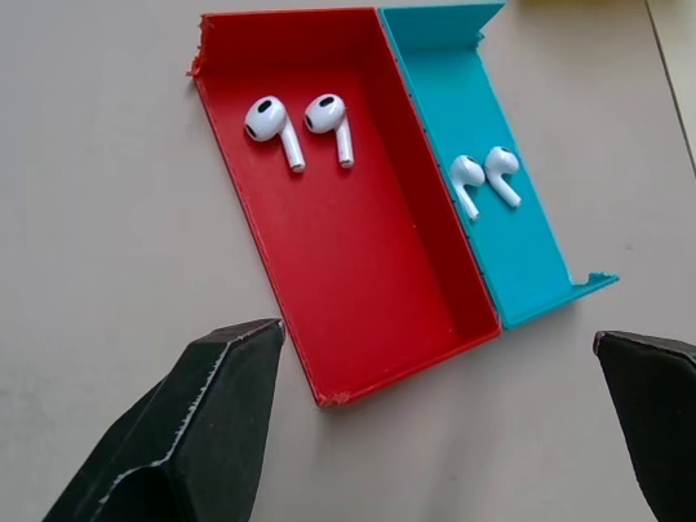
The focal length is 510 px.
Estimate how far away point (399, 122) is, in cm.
21.3
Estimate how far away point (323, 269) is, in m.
0.207
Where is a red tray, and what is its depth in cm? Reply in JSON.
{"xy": [368, 259], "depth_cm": 21.6}
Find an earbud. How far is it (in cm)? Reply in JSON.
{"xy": [267, 119], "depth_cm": 19.5}
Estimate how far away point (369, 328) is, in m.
0.208
